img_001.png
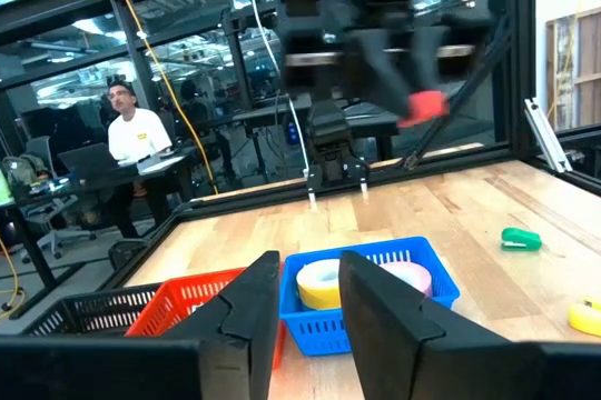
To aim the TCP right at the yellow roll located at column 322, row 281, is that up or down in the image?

down

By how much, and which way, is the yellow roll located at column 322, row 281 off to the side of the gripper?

right: 3.6 cm

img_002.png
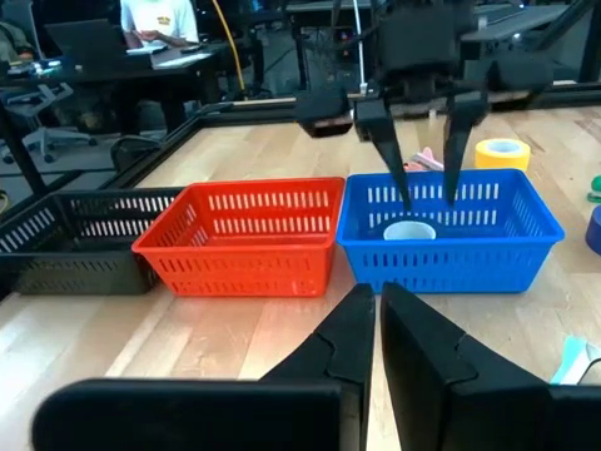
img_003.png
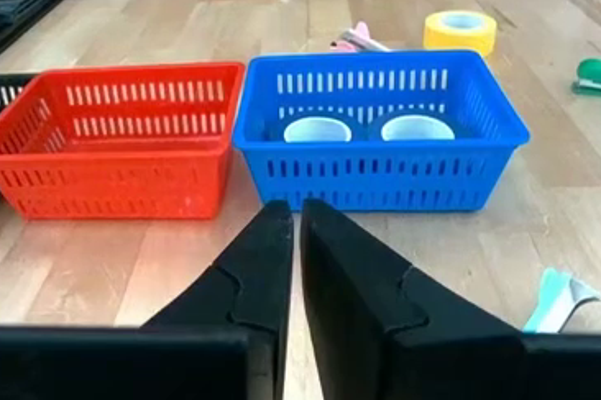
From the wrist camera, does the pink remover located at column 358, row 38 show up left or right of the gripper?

right

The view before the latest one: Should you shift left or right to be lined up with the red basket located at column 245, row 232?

left

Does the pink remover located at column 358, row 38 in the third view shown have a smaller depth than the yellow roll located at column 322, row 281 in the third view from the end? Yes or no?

no

